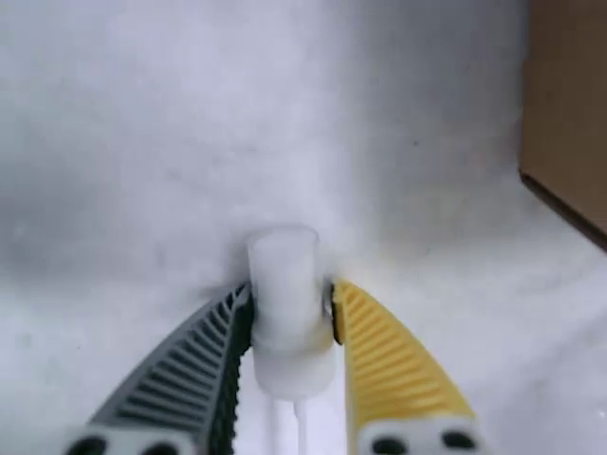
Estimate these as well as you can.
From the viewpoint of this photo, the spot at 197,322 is 0.106 m away.
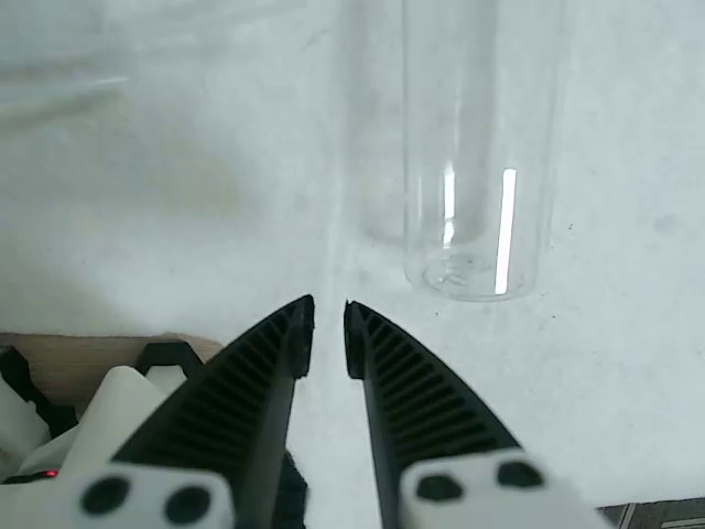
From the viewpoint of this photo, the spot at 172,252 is 0.160 m away.
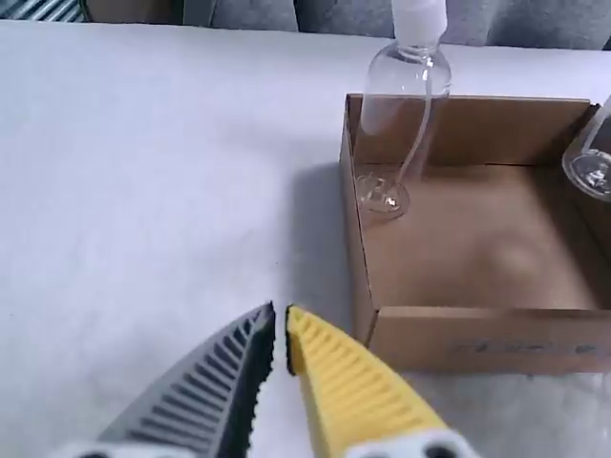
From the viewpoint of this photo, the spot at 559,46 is 0.440 m away.
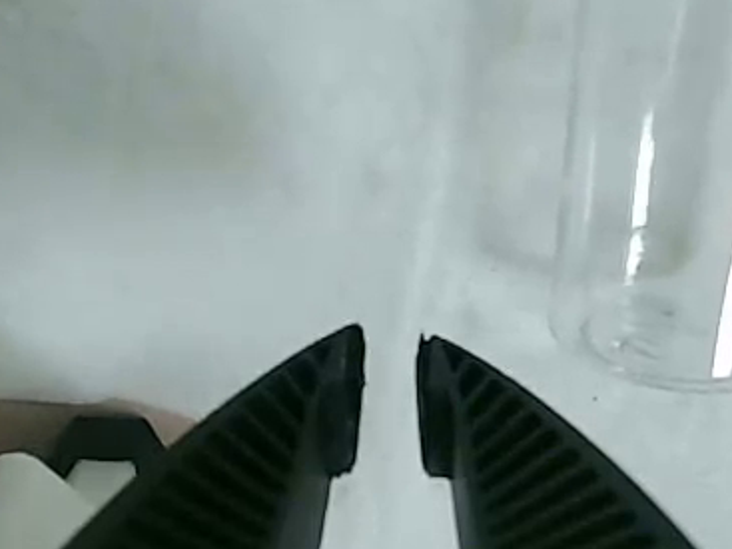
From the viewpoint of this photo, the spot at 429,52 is 0.152 m away.
